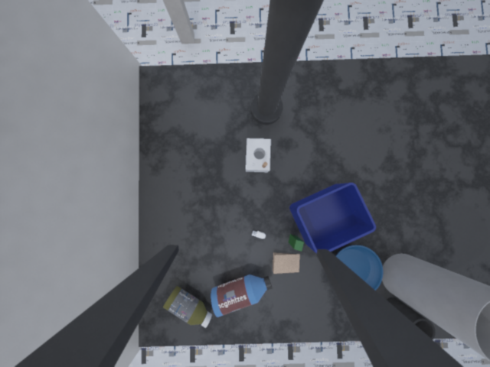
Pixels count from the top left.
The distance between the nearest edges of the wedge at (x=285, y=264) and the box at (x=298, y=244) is 3 centimeters.
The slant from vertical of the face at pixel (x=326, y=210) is 90°.
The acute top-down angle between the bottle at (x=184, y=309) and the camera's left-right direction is 31°.
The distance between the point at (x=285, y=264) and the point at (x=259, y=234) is 11 centimeters.
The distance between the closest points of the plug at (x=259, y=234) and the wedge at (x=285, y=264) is 5 centimeters.
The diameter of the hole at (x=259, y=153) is 3 centimeters.
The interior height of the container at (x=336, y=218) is 6 centimeters.
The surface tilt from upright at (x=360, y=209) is 0°.
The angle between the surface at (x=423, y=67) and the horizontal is 0°.
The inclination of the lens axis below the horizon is 87°.
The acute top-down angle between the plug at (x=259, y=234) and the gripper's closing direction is 15°.
